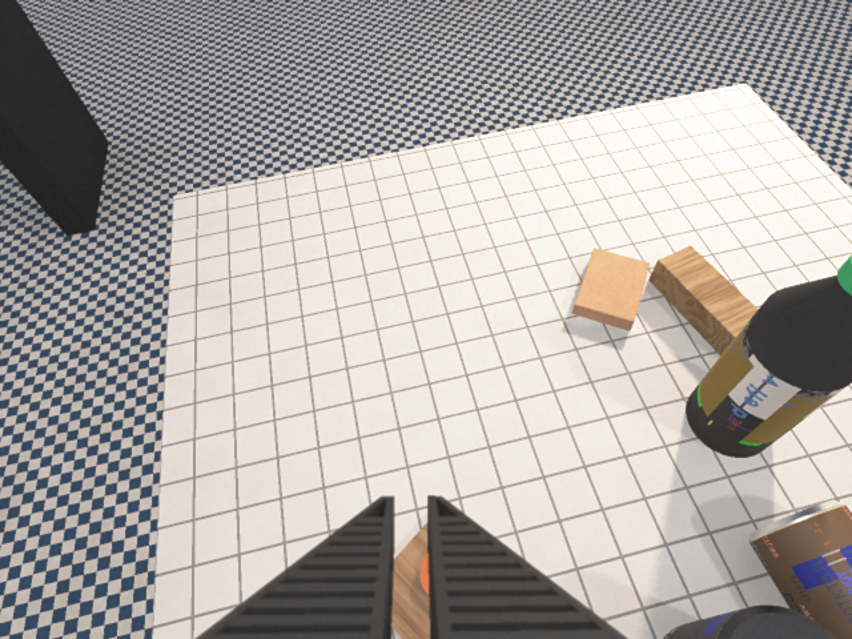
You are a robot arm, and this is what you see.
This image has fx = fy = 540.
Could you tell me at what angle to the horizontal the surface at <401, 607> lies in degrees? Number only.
0
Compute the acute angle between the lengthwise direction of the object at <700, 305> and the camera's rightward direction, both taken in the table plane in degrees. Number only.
64
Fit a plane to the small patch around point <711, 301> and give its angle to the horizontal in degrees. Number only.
1
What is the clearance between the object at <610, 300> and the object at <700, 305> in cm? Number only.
0.4
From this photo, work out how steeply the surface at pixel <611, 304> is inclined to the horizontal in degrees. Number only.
0
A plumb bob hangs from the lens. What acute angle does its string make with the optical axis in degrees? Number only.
34
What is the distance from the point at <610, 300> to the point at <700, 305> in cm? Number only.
7.7
